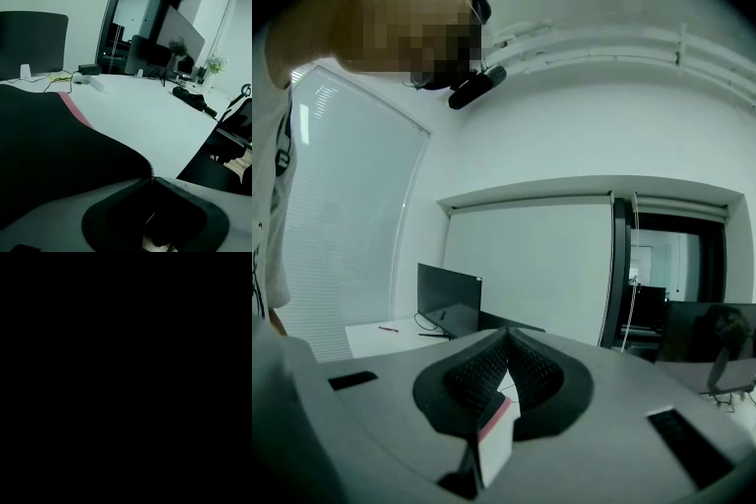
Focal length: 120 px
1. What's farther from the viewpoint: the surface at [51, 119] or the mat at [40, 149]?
surface at [51, 119]
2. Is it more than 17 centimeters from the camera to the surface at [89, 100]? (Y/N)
Y
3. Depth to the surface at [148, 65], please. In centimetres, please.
66.7
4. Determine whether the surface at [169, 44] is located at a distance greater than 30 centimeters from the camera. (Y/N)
Y
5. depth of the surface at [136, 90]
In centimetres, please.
56.1
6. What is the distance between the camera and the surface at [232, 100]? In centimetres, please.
151.2
